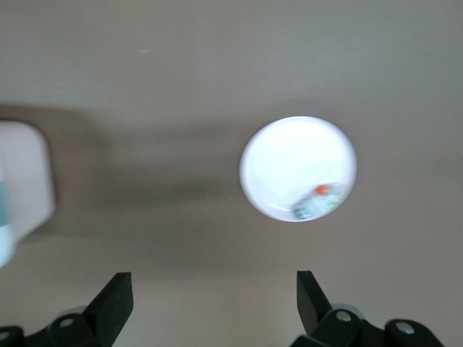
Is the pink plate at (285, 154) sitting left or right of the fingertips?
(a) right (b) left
a

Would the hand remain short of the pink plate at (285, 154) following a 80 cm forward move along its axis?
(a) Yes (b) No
b

